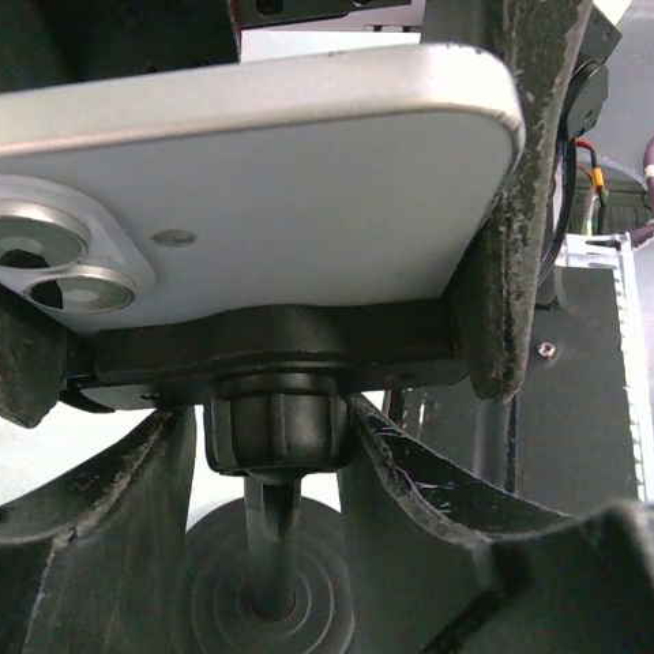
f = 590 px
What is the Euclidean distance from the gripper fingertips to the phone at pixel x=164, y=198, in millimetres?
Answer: about 90 mm
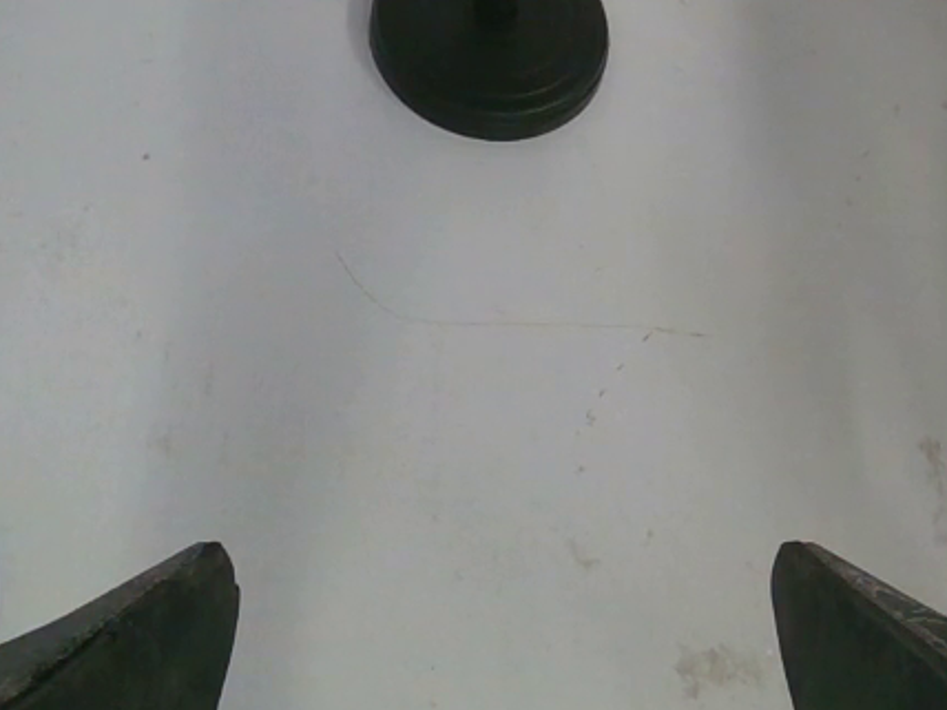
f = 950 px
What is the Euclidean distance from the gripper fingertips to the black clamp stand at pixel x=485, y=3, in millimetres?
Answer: about 354 mm
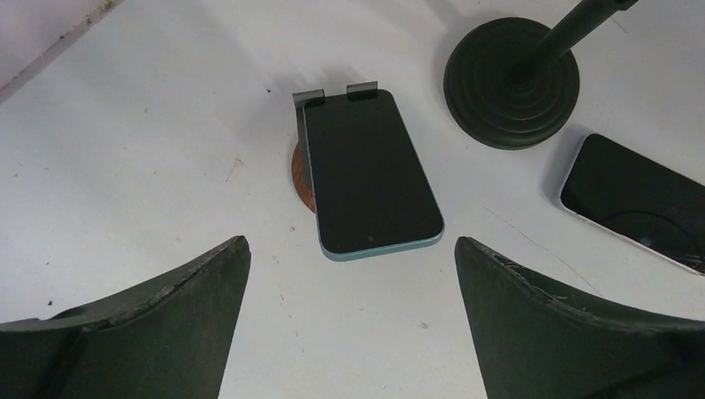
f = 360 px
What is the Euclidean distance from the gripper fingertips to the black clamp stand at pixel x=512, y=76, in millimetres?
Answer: about 226 mm
